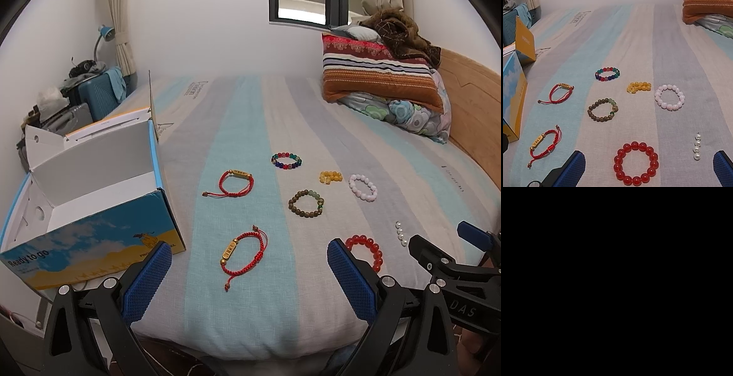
The striped bed seen at (723, 75) is how far from the camera (inches)? Roughly is fine. Answer in JSON.
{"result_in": 15}

Point (708, 152) is how far from the camera (inches)? Roughly is fine. Answer in JSON.
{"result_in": 9}

Point (565, 45) is how far from the camera (inches)? Roughly is fine. Answer in JSON.
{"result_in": 27}

Point (533, 164) is how far from the camera (inches)? Roughly is fine. Answer in JSON.
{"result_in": 10}

Point (642, 172) is how far from the camera (inches)? Roughly is fine. Answer in JSON.
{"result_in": 9}

